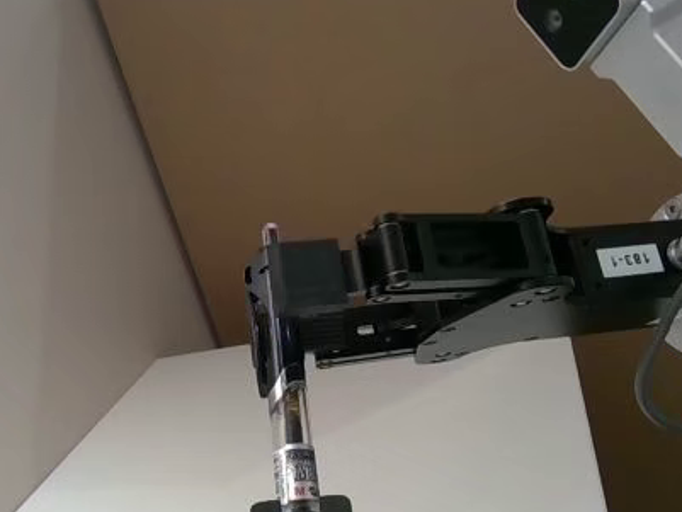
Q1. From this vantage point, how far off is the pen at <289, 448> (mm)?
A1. 172 millimeters

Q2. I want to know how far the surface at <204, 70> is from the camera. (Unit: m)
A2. 0.809 meters

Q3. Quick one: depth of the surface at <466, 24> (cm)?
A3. 72.9 centimeters

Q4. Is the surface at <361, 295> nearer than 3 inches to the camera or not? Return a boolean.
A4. False

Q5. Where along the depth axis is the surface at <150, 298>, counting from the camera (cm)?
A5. 85.7 centimeters

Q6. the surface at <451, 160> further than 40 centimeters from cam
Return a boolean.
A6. True

